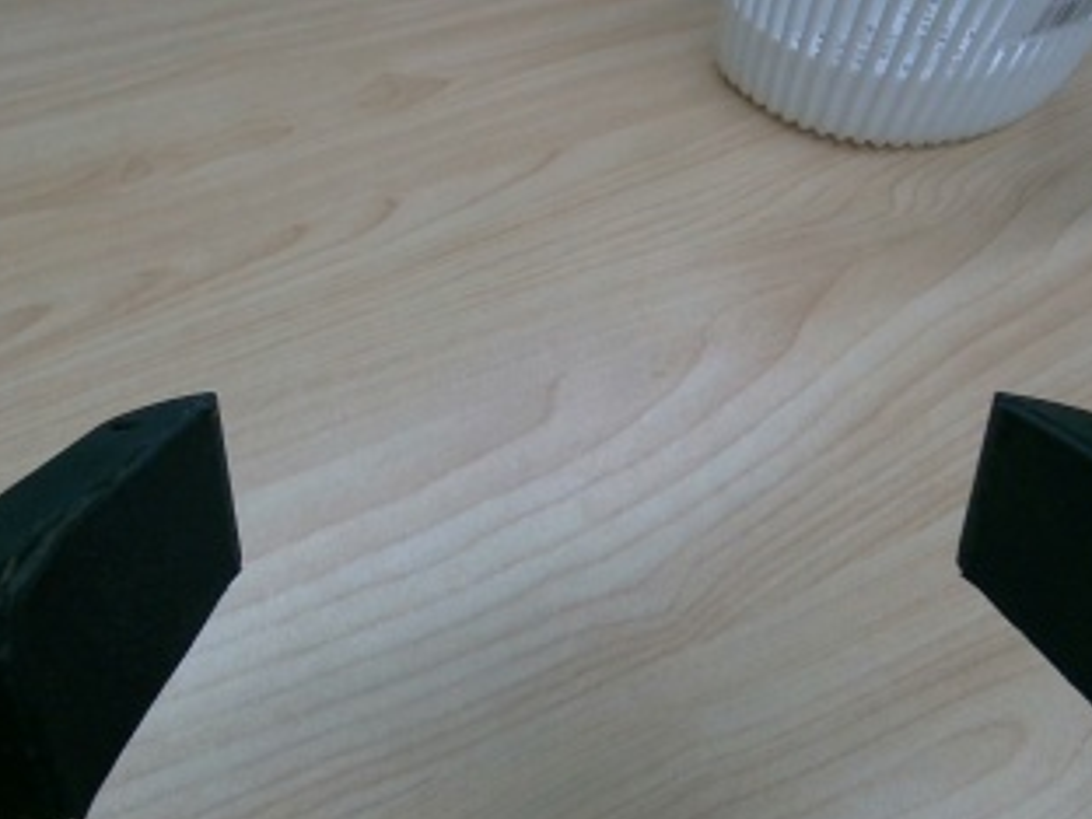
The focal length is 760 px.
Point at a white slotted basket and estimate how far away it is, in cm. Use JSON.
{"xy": [887, 71], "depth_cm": 26.0}
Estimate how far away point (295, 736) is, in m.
0.166
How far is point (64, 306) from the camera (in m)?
0.239
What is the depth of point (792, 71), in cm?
27.7
